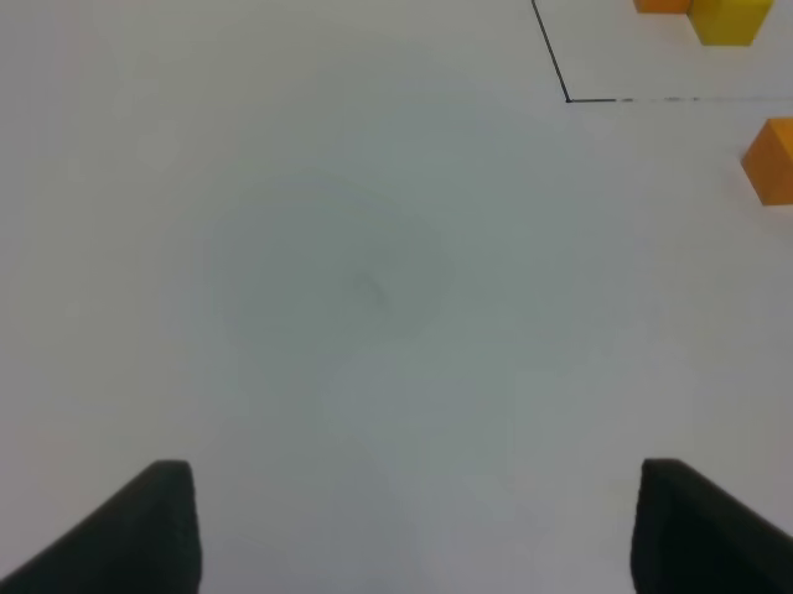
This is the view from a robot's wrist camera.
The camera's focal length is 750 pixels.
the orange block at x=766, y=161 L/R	Right
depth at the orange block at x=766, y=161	47.1 centimeters
